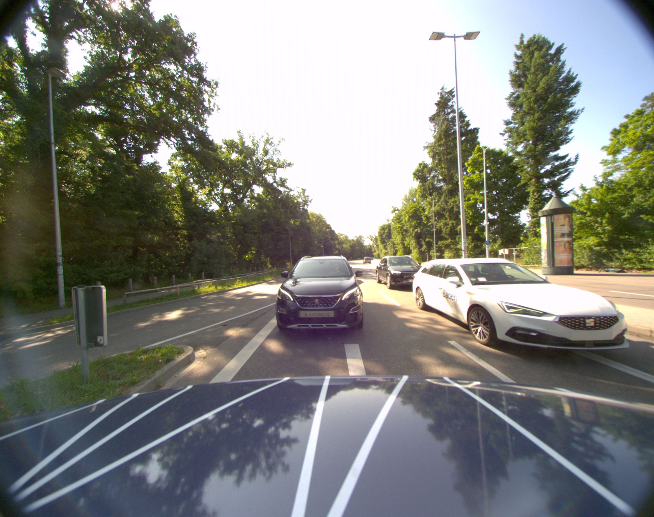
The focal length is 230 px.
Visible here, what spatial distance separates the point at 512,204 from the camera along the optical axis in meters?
28.7

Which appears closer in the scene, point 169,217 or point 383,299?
point 383,299

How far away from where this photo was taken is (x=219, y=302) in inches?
403

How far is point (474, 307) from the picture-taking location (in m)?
3.95

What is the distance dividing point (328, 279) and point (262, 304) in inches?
157

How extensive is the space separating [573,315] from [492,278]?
2060mm

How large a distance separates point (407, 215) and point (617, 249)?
106ft

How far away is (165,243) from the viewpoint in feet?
64.3

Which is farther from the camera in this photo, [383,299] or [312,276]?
[383,299]

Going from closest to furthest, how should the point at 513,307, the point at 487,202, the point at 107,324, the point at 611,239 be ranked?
the point at 513,307
the point at 107,324
the point at 611,239
the point at 487,202

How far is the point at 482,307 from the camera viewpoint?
12.4 feet

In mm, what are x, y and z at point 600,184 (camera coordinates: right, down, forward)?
(19367, -5434, 16355)

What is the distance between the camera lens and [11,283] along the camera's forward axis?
9.53m

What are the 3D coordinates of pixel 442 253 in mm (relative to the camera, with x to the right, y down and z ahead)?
(21651, -1474, 43398)

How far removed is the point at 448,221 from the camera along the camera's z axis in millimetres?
37757

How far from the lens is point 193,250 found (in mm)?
20076

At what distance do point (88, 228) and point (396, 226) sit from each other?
65.1 m

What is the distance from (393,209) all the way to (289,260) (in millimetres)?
40710

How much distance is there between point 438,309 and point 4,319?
14833 mm

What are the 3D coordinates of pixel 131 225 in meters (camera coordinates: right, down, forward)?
(-11.99, -2.14, 13.98)

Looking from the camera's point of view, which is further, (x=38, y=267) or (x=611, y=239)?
(x=611, y=239)

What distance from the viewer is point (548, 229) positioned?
15365 millimetres

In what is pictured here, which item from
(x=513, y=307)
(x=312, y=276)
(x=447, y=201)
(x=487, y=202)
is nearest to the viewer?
(x=513, y=307)
